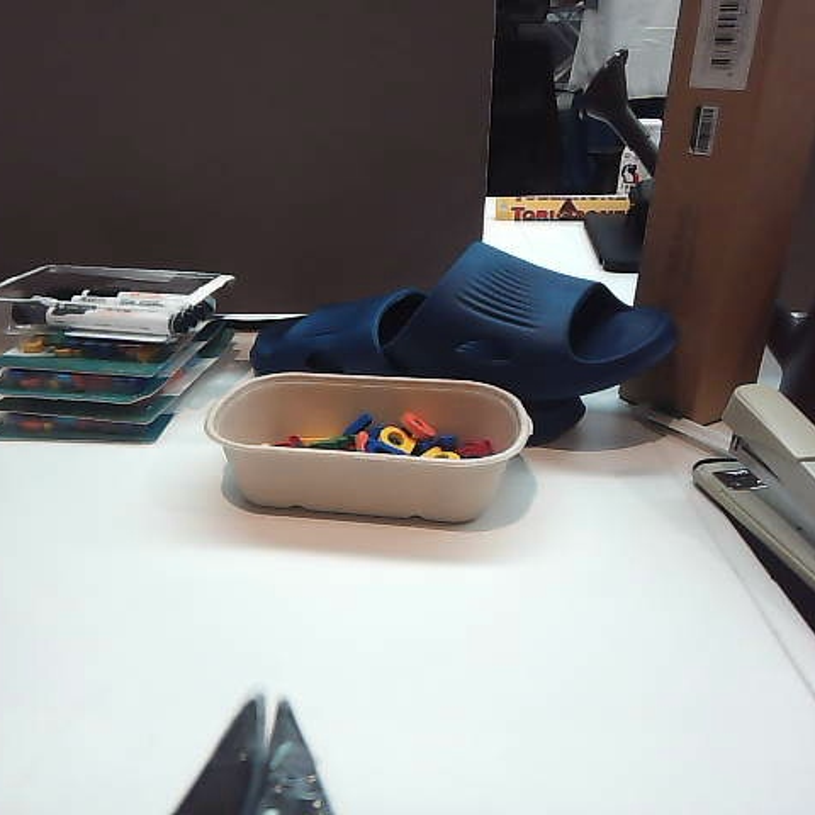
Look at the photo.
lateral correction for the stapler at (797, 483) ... right
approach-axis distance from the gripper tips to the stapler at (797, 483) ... 258 millimeters
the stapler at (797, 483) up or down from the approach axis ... down
